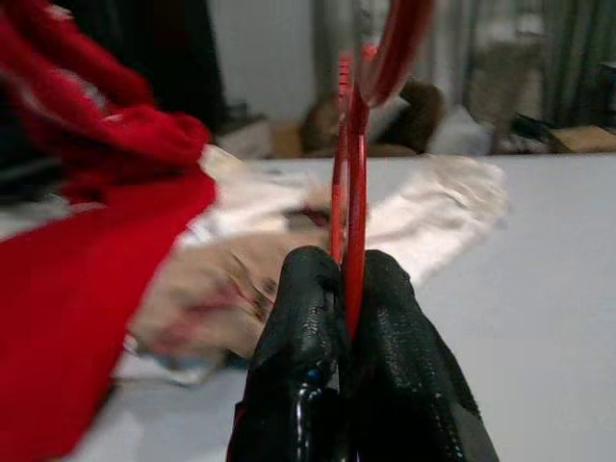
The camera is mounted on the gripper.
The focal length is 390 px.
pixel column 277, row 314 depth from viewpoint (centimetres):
6.9
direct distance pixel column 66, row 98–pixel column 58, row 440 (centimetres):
28.2
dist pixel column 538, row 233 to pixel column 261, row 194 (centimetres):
29.9
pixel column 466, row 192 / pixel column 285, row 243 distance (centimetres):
28.8
